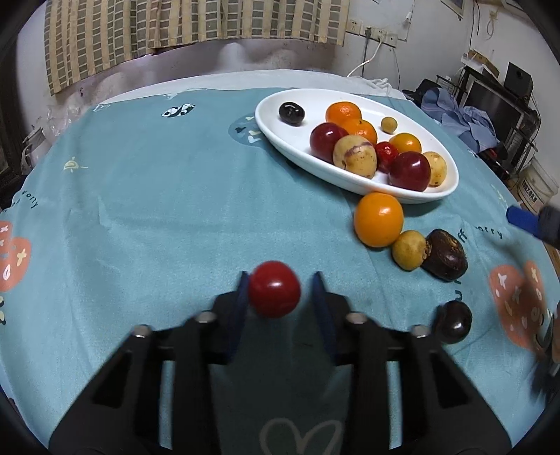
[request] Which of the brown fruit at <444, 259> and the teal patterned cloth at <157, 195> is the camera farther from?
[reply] The more distant is the teal patterned cloth.
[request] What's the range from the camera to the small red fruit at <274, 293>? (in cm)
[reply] That's 10.2 cm.
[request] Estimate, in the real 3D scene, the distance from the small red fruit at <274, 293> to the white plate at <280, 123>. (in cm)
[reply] Close to 20.5 cm.
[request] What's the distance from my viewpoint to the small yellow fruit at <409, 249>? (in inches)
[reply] About 5.0 in from the camera.
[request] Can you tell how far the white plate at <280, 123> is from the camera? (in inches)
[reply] Depth: 9.4 in.
